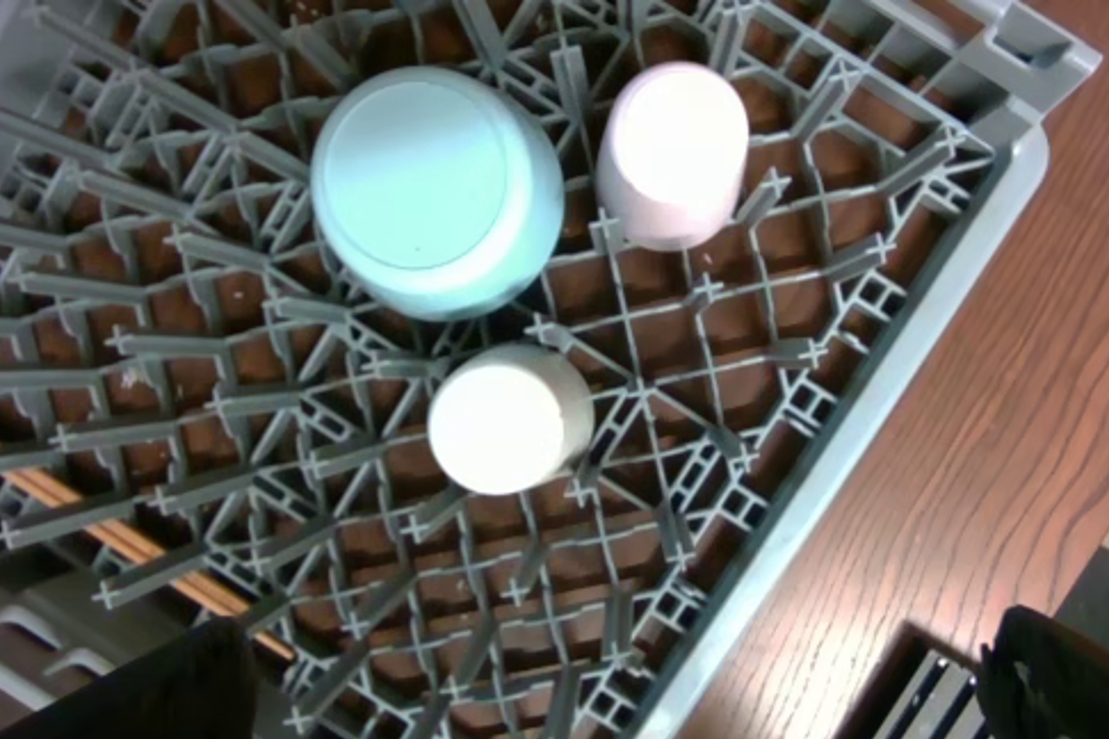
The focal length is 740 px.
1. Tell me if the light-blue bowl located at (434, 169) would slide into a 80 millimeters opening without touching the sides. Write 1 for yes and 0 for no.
0
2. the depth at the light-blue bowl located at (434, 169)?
31.9 centimeters
